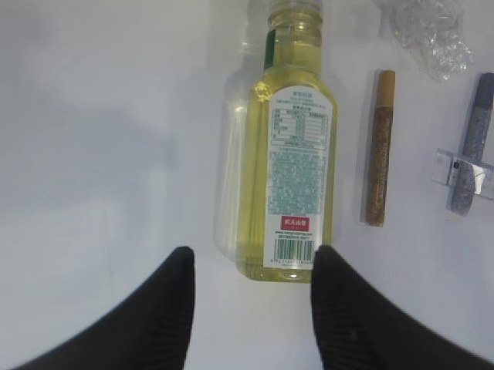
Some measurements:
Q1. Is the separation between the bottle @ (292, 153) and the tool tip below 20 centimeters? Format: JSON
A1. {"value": true}

